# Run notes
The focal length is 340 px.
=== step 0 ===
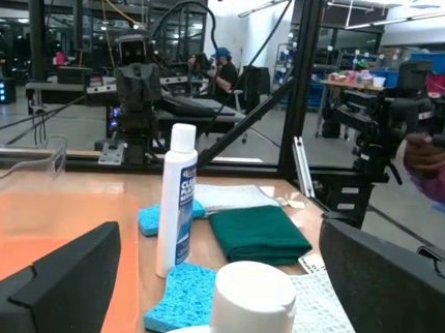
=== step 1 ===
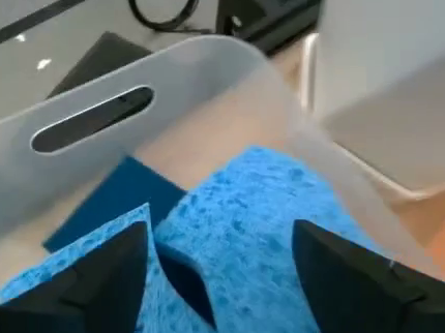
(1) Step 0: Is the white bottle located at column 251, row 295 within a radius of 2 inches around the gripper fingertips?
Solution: Yes.
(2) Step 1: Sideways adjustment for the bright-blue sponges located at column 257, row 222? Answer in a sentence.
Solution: The lateral shift required before the jaws line up with the bright-blue sponges located at column 257, row 222 is 0.6 inches right.
